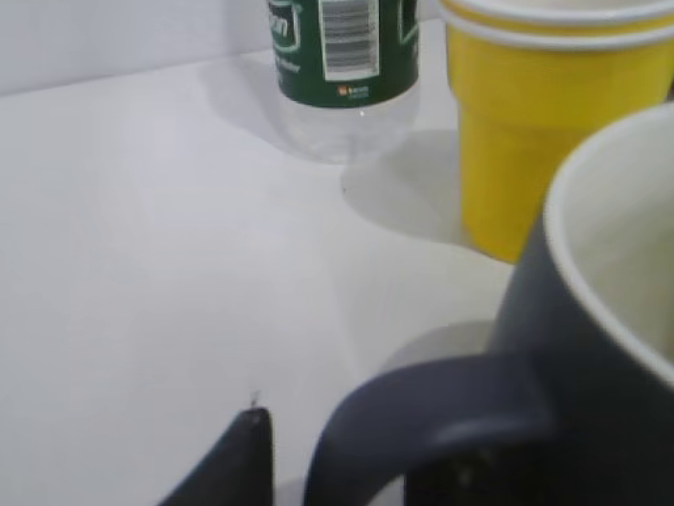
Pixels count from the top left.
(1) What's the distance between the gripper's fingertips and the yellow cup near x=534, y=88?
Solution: 4.2 inches.
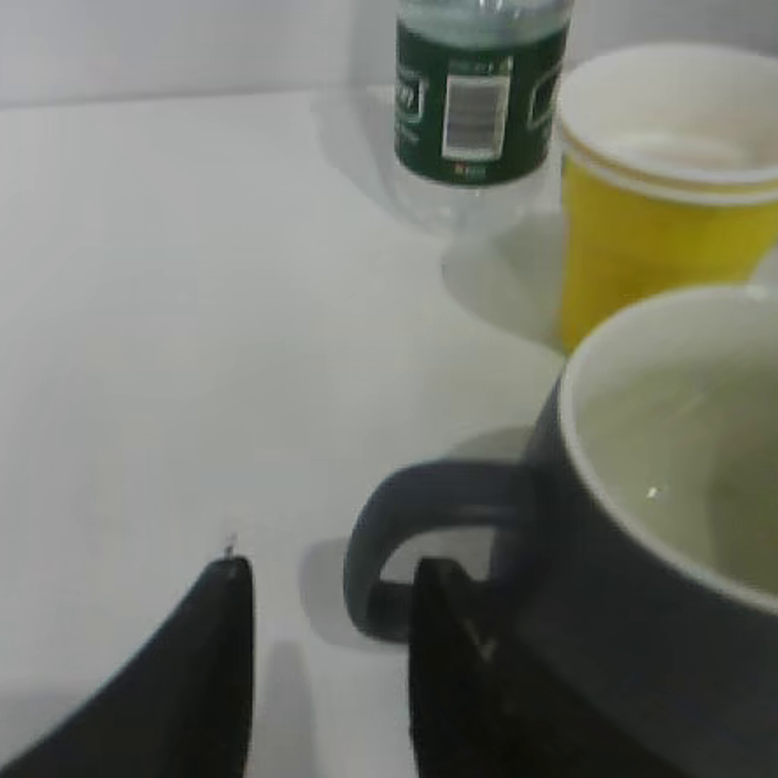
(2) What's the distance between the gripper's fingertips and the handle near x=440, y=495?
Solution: 2.2 inches.
